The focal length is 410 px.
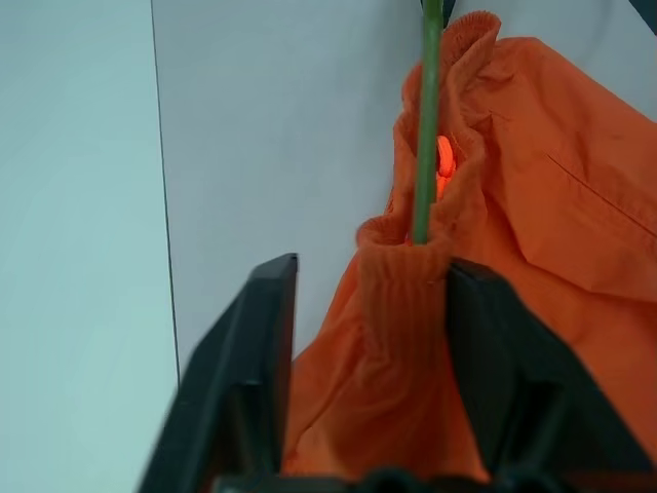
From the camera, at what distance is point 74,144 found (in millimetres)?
415

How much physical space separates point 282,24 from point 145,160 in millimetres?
175

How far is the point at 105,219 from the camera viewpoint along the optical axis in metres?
0.370

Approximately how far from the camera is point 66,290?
36.2 cm

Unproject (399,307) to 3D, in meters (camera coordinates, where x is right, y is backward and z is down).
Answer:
(0.015, -0.086, 0.013)

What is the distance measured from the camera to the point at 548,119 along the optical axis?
0.763 ft

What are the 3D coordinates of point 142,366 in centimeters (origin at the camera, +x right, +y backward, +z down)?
(-14.4, -31.0, 9.1)

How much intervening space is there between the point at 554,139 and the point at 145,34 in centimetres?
41.1

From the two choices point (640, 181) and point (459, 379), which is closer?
point (459, 379)

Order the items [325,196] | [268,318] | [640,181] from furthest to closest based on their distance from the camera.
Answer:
1. [325,196]
2. [640,181]
3. [268,318]

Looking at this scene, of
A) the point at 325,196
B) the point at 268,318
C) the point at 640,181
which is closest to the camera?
the point at 268,318

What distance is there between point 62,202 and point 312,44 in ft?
0.938

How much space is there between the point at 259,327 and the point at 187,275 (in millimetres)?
269

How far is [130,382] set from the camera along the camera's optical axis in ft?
1.015

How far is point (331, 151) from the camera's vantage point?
0.994 ft

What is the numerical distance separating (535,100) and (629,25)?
0.090 m

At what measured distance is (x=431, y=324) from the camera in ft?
0.286

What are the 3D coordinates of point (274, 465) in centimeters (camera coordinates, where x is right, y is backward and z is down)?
(-1.0, -7.1, 3.9)

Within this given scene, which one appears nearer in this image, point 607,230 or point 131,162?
point 607,230

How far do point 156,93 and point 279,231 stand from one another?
21.2 centimetres

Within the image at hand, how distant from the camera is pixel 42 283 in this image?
37.4cm

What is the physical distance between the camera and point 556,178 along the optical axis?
224mm

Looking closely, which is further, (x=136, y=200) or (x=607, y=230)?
(x=136, y=200)
